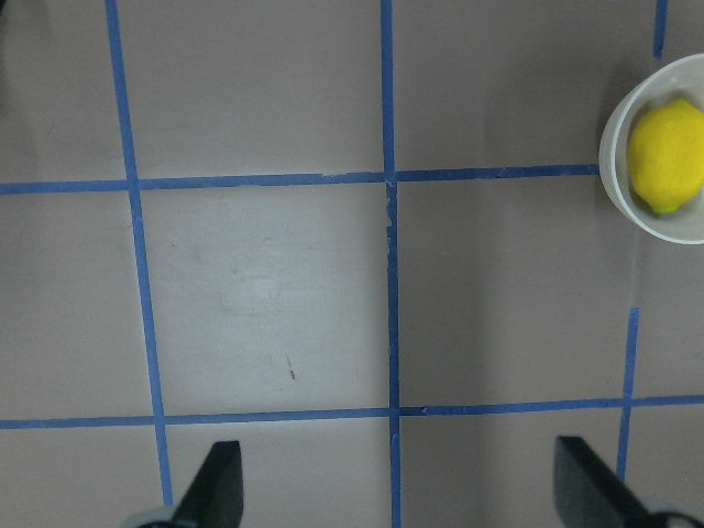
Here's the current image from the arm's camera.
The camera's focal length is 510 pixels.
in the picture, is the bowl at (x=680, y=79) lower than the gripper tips No.
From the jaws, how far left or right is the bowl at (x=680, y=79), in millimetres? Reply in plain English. The arm's lateral step to align the jaws with the bowl at (x=680, y=79) is 266 millimetres right.
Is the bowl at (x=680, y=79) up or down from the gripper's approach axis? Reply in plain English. In the gripper frame, the vertical direction toward the bowl at (x=680, y=79) is up.
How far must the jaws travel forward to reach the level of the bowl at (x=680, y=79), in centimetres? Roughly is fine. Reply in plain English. Depth-wise, along the approach, the bowl at (x=680, y=79) lies in front of the fingers by 30 centimetres.
